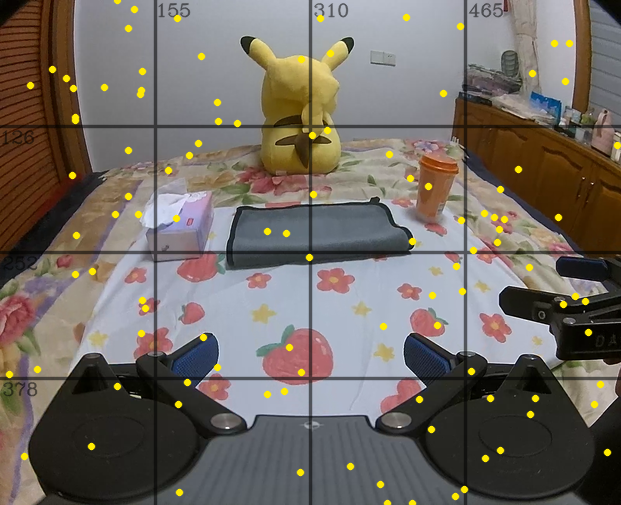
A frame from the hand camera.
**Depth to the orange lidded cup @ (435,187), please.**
about 510 mm

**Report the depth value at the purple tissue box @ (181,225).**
about 417 mm

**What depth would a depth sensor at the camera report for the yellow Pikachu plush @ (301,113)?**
about 701 mm

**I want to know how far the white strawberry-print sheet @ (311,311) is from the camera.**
about 361 mm

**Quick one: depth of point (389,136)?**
about 1769 mm

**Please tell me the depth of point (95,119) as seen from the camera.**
about 1268 mm

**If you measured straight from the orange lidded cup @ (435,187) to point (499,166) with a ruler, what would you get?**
about 1323 mm

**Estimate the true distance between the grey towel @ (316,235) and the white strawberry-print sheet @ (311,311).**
about 160 mm

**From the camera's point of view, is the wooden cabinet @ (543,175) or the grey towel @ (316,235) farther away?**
the wooden cabinet

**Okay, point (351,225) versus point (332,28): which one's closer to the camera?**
point (351,225)

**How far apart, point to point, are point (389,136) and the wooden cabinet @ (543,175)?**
about 1057 mm

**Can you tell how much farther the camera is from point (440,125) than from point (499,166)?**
about 356 mm

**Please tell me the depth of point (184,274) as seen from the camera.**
about 409 mm

